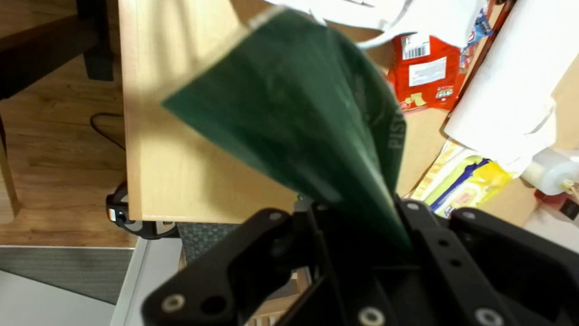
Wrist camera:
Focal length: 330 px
nearer the camera? the spot at <348, 197> or the spot at <7, 247>
Answer in a sentence.
=> The spot at <348, 197> is in front.
How much depth separates the spot at <512, 110> from the spot at <132, 243> (m)? Tell me briefly.
=> By about 1.07 m.
Find the distance between the spot at <512, 110> and the spot at <201, 16>. Give it in m. Answer in a sentence.
=> I'd say 0.49 m.
Give the depth of the spot at <201, 16> relative to the camera. Give it in m. Tell me briefly.
=> 0.46 m.
The spot at <75, 303> — depth (m)? Tell me briefly.
=> 1.66 m.
Determine whether the spot at <121, 131> is positioned at a distance of less than 0.92 m from the camera. (yes/no)
=> No
